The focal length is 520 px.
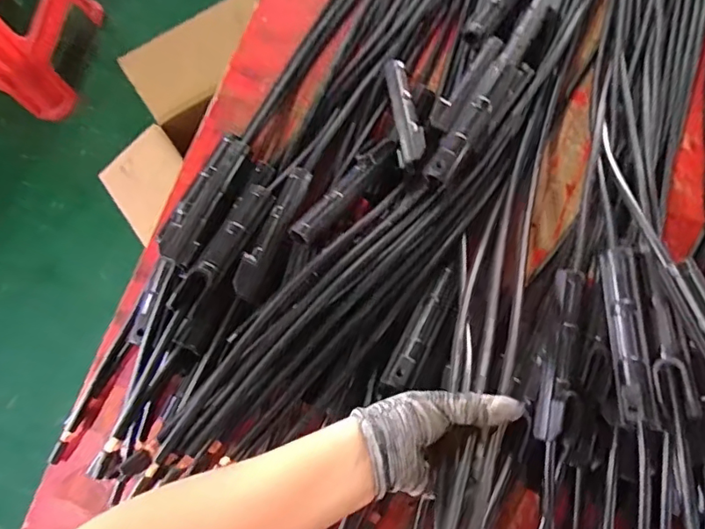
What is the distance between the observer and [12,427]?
4.818ft

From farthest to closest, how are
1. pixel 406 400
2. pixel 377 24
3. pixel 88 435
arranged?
pixel 377 24 > pixel 88 435 > pixel 406 400

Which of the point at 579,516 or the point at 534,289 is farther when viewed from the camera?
the point at 534,289

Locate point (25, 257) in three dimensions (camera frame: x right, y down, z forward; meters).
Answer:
(-0.762, -0.017, 1.294)

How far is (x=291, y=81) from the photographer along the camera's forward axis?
64.2cm

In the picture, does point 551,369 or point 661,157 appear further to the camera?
point 661,157

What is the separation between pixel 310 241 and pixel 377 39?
294 millimetres

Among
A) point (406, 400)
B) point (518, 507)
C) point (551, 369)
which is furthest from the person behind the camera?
point (518, 507)

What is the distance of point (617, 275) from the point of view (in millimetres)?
461

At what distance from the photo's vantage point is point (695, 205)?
1.894 feet

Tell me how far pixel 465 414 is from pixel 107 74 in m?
1.43

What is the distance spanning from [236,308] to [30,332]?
42.99 inches

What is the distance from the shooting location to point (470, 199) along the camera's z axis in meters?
0.56

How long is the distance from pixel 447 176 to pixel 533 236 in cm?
13.9

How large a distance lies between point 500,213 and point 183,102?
0.76 m

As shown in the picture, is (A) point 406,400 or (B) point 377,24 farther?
(B) point 377,24

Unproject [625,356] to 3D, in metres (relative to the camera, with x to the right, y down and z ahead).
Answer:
(0.237, 0.079, 0.436)

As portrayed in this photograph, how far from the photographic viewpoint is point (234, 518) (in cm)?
32.1

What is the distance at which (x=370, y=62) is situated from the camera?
64.2 cm

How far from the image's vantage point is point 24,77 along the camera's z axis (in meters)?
1.25

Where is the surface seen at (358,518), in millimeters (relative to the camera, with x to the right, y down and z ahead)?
(8, 251, 519)

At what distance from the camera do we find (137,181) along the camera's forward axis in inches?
43.14

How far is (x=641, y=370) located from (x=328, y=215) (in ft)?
1.05
